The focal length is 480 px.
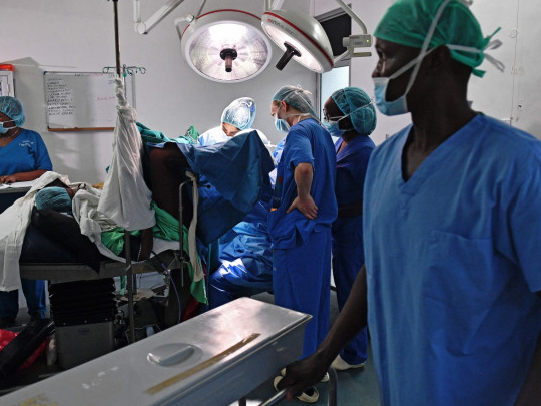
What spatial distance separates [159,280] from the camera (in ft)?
13.8

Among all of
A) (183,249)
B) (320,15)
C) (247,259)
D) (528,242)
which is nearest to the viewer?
(528,242)

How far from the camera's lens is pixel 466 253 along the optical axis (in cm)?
76

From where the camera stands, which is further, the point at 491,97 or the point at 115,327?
the point at 491,97

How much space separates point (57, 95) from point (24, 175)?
1.84 meters

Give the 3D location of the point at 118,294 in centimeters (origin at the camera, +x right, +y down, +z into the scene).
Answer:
(-87, 52, 271)

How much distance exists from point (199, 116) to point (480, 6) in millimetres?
2940

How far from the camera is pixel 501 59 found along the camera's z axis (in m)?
3.18

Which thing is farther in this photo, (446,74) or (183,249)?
(183,249)

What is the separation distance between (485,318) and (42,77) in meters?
4.81

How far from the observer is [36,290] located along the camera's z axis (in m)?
3.09

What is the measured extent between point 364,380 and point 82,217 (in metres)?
1.64

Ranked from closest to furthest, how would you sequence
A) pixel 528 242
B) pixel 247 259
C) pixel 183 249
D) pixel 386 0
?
pixel 528 242
pixel 183 249
pixel 247 259
pixel 386 0

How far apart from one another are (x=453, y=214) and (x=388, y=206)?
137 millimetres

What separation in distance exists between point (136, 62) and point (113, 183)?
3304 mm

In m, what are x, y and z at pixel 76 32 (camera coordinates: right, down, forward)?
(-1.92, -1.68, 4.63)

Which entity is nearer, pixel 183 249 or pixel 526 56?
pixel 183 249

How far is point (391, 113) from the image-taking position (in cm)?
92

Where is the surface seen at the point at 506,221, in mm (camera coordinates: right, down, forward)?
(349, 27, 721)

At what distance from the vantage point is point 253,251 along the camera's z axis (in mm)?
2907

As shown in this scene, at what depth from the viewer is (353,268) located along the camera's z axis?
263 cm

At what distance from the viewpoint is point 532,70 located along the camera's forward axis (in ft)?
9.96

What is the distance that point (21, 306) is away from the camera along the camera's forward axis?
356 cm
